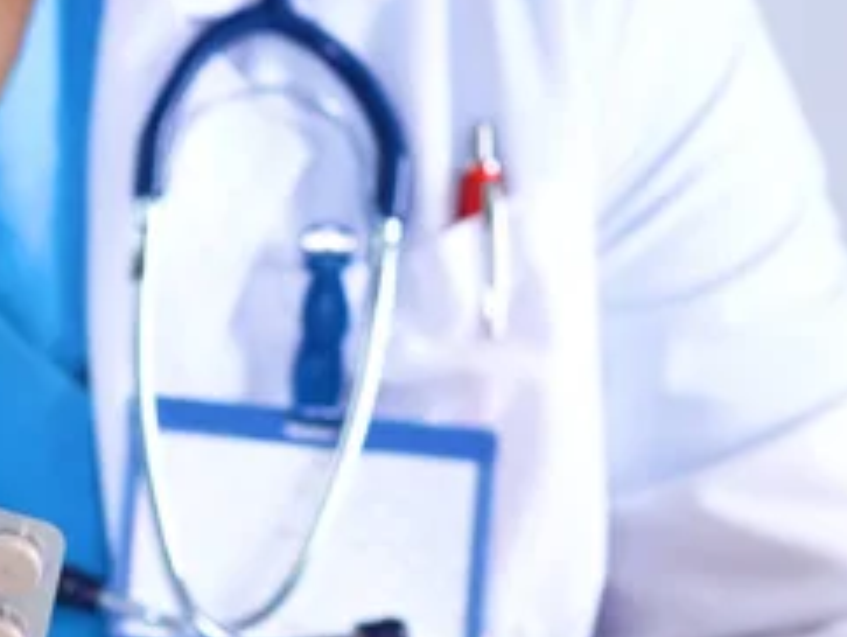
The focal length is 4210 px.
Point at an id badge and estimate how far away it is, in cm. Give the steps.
Position in the image: (355, 551)
Edges: (131, 502), (484, 554)
Apparent span = sqrt((484 - 131)**2 + (554 - 502)**2) = 357 px
Actual span ~ 10.0 cm
Distance = focal length * actual span / apparent span = 4210 * 10.0 / 357 = 117.9 cm
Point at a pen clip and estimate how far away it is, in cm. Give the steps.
Position in the image: (491, 222)
Edges: (481, 124), (498, 337)
Apparent span = sqrt((498 - 481)**2 + (337 - 124)**2) = 214 px
Actual span ~ 6.0 cm
Distance = focal length * actual span / apparent span = 4210 * 6.0 / 214 = 118.0 cm
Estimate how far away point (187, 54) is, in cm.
118.9
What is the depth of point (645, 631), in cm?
124.6
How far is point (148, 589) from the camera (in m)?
1.160
